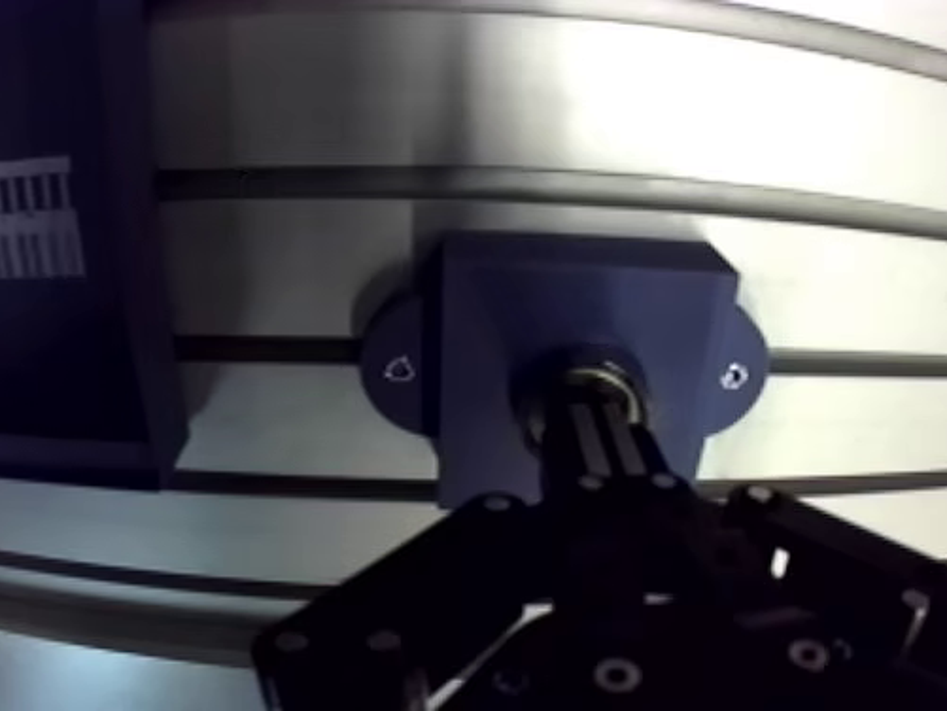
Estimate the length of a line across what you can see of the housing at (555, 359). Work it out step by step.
Physical span ~ 11.6 cm
Opposite edges: (362, 378), (763, 339)
Span in pixels = sqrt((763 - 362)**2 + (378 - 339)**2) = 403 px
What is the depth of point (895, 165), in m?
0.181
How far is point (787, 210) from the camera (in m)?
0.194
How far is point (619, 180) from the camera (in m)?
0.190
